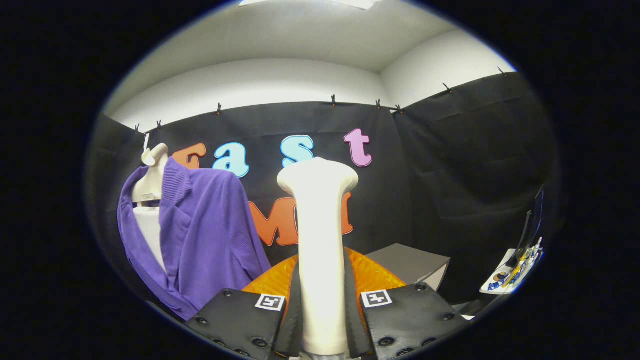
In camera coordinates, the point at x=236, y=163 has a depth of 81.5 cm.
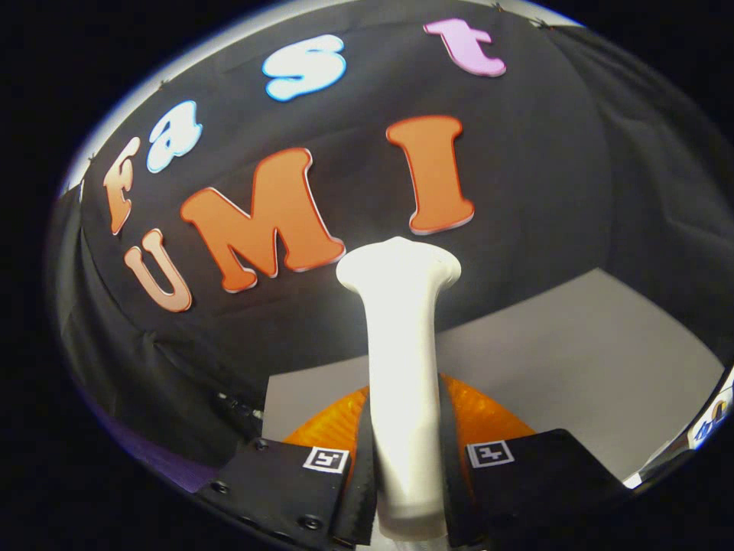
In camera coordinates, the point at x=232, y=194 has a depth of 48.9 cm.
